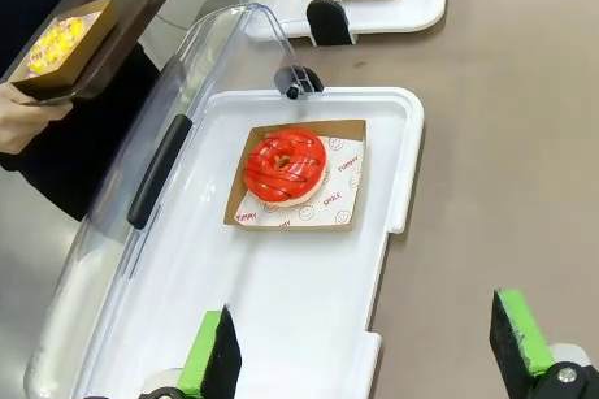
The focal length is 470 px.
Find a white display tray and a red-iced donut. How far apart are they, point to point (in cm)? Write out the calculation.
White display tray: pixel (298, 289), depth ≈ 45.1 cm
Red-iced donut: pixel (287, 165), depth ≈ 50.0 cm
Difference in the image plane ≈ 12.2 cm
Depth difference = 50.0 − 45.1 = 4.9 cm
Distance = √(difference in the image plane² + depth difference²) = √(12.2² + 4.9²) = 13.1 cm
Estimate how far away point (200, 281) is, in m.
0.482
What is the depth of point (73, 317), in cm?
33.3
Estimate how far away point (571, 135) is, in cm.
47.5
